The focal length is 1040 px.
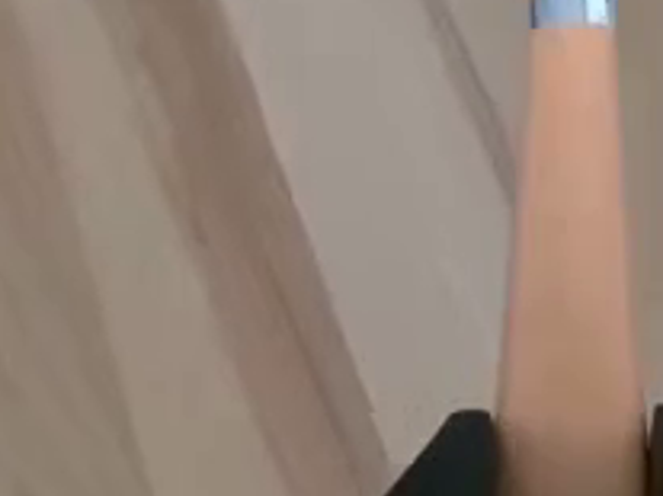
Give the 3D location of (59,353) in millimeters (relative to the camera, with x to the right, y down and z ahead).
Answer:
(-55, 22, 223)

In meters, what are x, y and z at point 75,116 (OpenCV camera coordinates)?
(-0.056, -0.029, 0.241)

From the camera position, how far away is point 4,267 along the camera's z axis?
0.232 meters

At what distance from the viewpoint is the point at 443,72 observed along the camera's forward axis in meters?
0.225

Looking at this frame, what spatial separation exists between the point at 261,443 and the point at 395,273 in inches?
1.70

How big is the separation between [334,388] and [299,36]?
8.1cm

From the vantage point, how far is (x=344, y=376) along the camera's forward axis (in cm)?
20.7

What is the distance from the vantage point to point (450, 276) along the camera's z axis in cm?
20.9

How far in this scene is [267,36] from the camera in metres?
0.237

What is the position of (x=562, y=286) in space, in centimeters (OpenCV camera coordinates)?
(2.3, 0.4, 10.2)

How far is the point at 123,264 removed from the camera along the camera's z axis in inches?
8.90

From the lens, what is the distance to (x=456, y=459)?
0.089m

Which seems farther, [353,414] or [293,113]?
[293,113]

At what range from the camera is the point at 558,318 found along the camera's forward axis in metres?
0.100

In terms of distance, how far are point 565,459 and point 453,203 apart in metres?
0.125

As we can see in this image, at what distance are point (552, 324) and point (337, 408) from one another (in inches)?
4.33

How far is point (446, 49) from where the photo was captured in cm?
22.7

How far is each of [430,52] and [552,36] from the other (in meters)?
0.119

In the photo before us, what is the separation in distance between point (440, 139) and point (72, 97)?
0.085m
